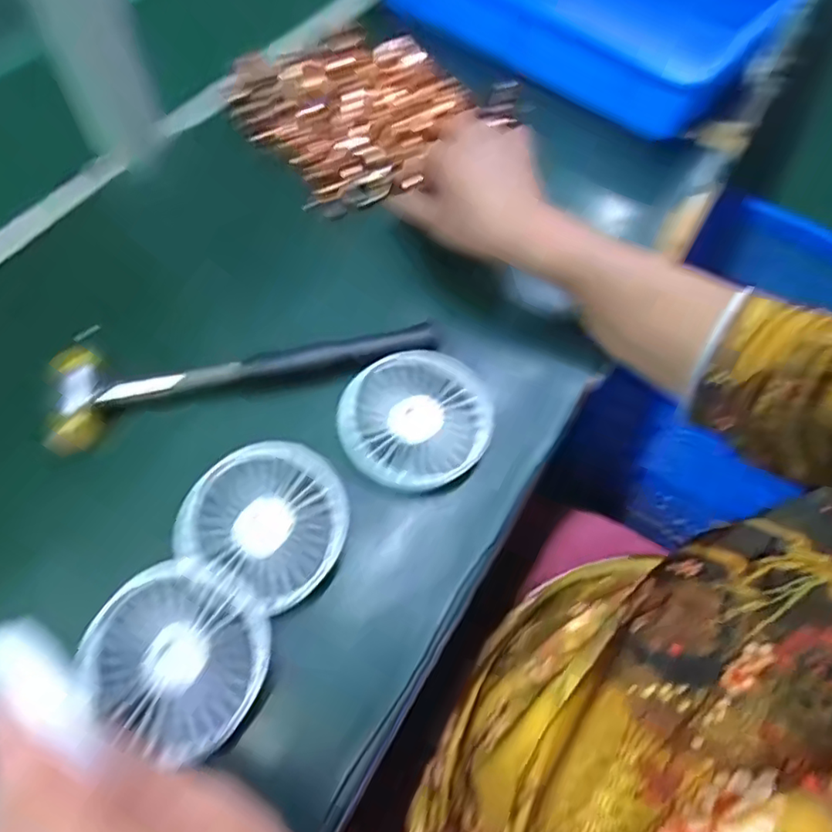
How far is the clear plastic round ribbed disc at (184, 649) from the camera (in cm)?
29.2
